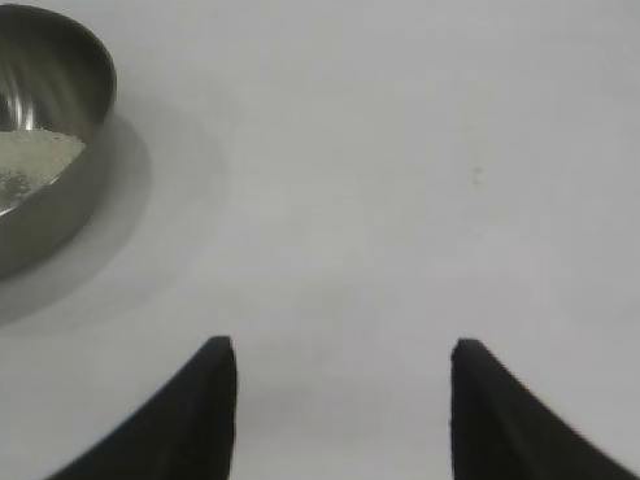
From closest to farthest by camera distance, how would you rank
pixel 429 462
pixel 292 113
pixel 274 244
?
pixel 429 462 → pixel 274 244 → pixel 292 113

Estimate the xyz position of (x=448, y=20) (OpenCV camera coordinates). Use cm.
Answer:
(11.7, -20.1, 59.6)

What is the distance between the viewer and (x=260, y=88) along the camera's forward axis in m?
0.552

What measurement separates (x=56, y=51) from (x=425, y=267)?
30.6 centimetres

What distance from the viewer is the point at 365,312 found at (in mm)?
413

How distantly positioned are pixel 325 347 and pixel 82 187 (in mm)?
178

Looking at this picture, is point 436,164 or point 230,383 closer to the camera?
point 230,383

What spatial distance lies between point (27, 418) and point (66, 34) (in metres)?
0.260

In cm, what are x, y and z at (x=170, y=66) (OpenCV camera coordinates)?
(-12.9, -15.0, 57.8)

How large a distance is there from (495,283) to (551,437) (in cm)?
34.2

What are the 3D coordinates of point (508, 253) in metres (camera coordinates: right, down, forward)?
(0.123, 0.009, 0.433)

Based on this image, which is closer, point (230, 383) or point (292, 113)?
point (230, 383)

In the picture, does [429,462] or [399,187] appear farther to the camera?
[399,187]

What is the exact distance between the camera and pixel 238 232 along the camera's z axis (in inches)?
18.08

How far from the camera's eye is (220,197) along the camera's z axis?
0.480 metres

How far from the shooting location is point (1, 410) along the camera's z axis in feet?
1.286

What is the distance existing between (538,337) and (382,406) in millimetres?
102

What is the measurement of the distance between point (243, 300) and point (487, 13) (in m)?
0.362

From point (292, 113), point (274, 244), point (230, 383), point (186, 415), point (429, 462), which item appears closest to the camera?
point (186, 415)

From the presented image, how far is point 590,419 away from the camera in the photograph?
0.363 metres

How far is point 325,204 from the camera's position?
469 millimetres

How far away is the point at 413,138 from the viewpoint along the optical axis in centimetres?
50.4

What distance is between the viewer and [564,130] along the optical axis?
498 millimetres
